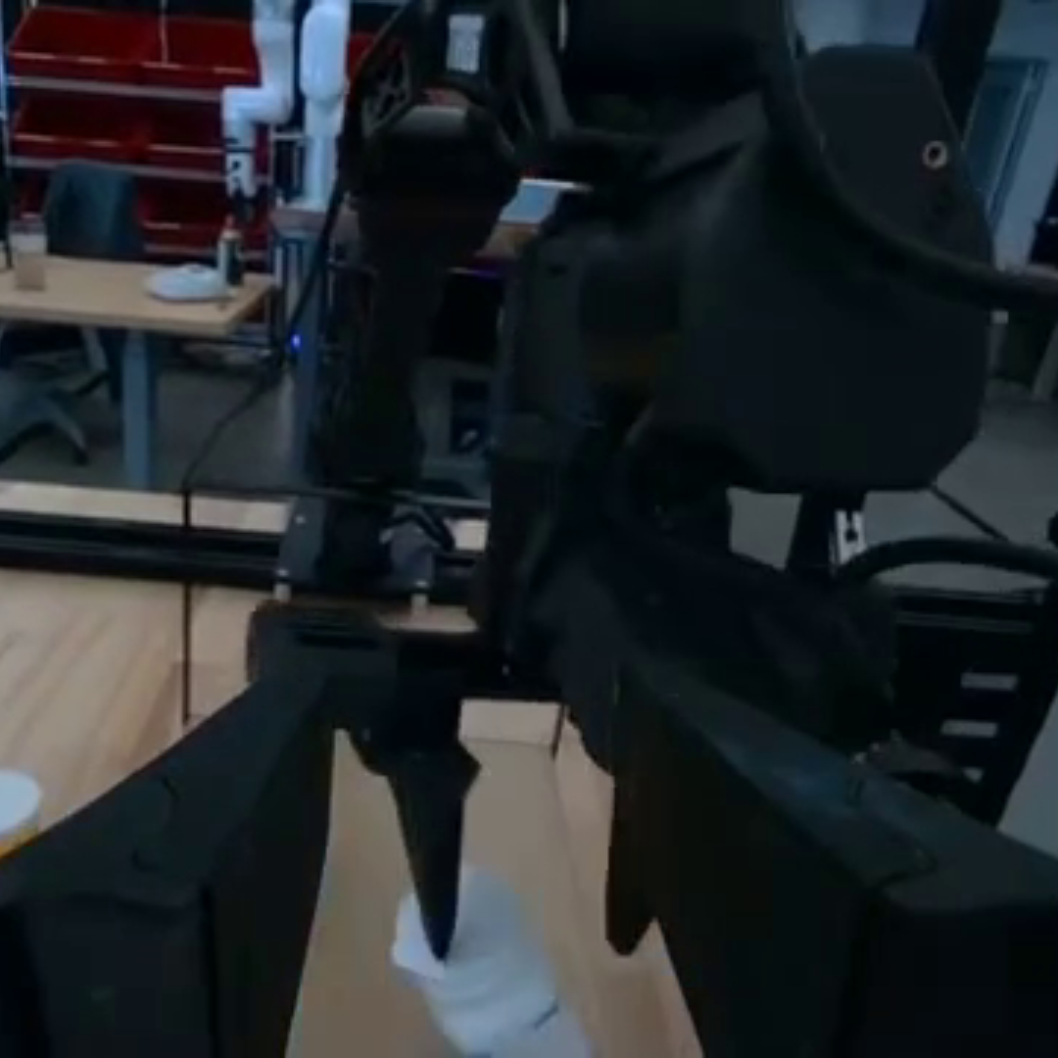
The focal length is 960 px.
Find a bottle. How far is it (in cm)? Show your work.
Location: (492, 994)
Edge pixels: (431, 1010), (541, 953)
Span in pixels = √((541 - 431)² + (1010 - 953)²) = 124 px
True span ≈ 3.7 cm
Depth = focal length × true span / span in pixels = 960 × 3.7 / 124 = 28.6 cm
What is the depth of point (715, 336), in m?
0.167
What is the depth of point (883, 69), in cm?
16.6
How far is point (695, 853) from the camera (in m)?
0.084
